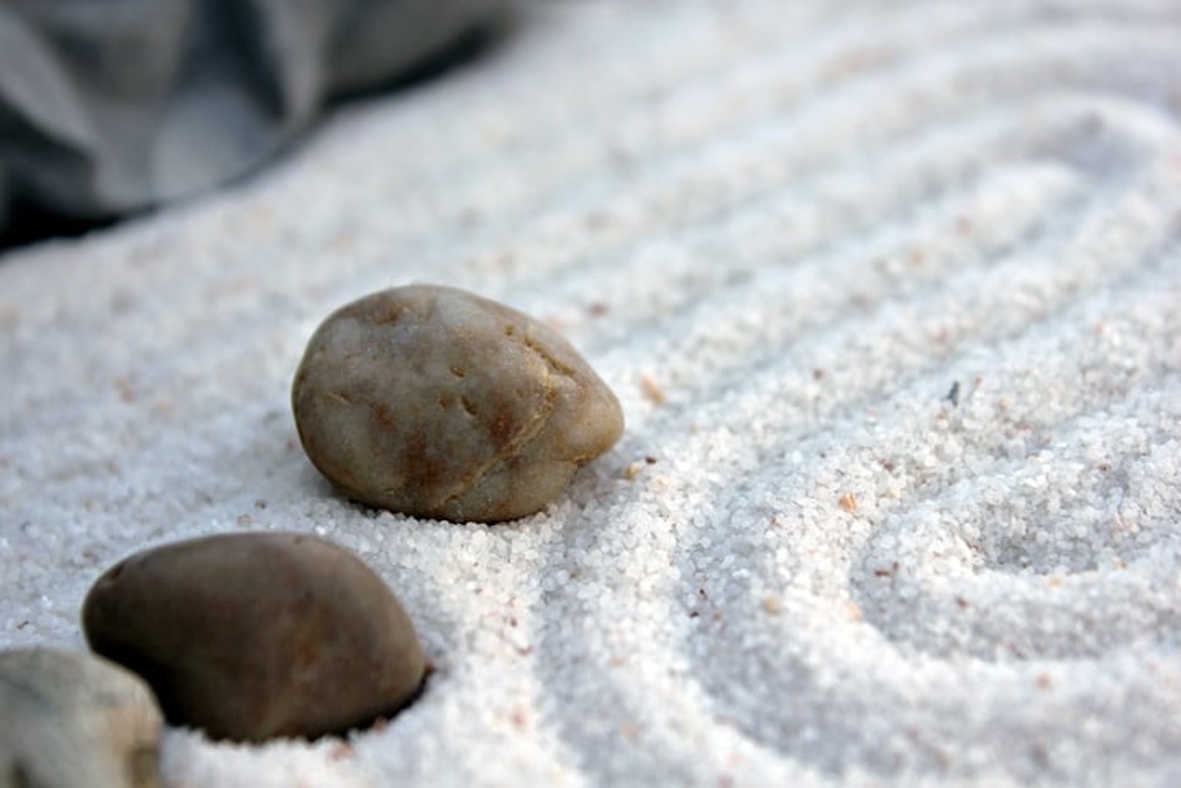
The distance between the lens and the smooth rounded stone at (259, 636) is 15.2 cm.
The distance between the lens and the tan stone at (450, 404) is 17.2 cm.
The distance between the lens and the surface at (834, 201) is 23.2 cm.
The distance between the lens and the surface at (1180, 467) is 17.7 cm.
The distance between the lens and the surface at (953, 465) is 18.2 cm.
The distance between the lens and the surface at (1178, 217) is 21.8 cm.
